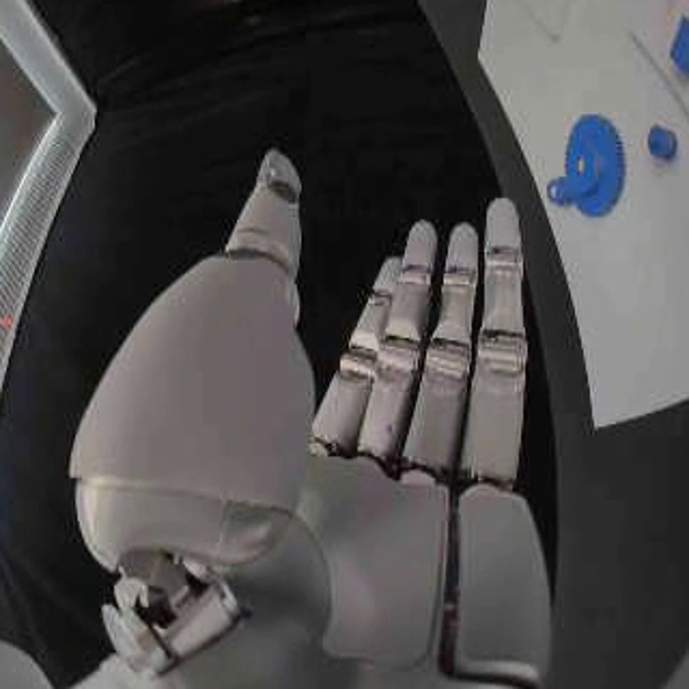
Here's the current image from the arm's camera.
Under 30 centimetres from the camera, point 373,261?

no

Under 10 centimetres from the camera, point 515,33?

no

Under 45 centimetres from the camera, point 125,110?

no

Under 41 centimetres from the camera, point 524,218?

yes

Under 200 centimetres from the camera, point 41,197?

yes

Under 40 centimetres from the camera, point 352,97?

no

